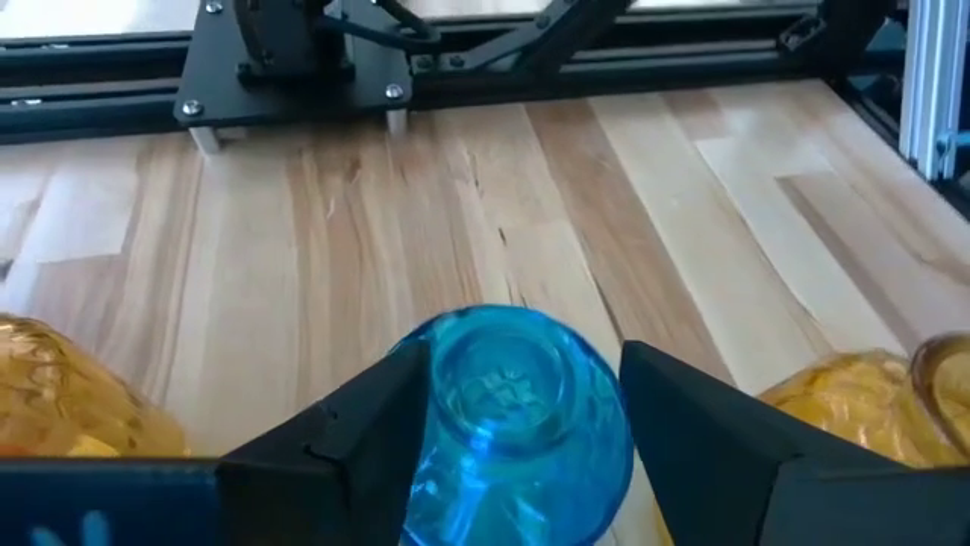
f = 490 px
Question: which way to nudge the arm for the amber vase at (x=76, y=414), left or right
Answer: left

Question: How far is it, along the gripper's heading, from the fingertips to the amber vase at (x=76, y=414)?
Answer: about 0.007 m

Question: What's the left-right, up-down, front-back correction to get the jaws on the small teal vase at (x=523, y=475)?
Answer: left by 0.003 m; down by 0.013 m; back by 0.020 m

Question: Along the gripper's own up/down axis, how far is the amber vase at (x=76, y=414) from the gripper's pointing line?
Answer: down by 0.020 m

